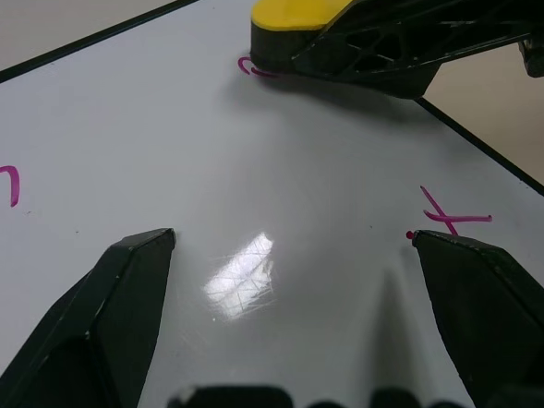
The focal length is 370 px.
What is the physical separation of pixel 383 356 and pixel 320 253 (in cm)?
3.4

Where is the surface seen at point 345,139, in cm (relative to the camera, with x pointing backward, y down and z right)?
(-14.3, -2.5, 2.9)

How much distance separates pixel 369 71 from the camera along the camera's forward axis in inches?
4.68

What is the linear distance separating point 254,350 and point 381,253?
5.1 centimetres

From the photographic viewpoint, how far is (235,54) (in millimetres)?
160

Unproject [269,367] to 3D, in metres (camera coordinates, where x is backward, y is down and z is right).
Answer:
(-0.093, 0.042, -0.001)

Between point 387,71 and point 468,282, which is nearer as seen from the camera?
point 468,282

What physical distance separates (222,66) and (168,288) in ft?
0.320

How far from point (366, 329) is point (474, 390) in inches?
1.27

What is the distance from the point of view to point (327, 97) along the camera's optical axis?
154mm

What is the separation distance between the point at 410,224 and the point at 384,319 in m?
0.037

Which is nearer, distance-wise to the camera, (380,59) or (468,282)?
(468,282)

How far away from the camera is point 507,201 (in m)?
0.139

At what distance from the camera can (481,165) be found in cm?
14.7

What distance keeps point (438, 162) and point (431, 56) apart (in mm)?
50

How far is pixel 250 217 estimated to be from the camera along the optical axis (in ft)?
0.385

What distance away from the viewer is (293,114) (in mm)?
146

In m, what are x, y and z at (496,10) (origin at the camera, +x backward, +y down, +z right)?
(-0.095, -0.050, 0.058)

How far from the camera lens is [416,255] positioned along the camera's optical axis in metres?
0.119

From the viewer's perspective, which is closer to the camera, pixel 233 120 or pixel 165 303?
pixel 165 303

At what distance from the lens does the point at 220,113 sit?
0.141 metres
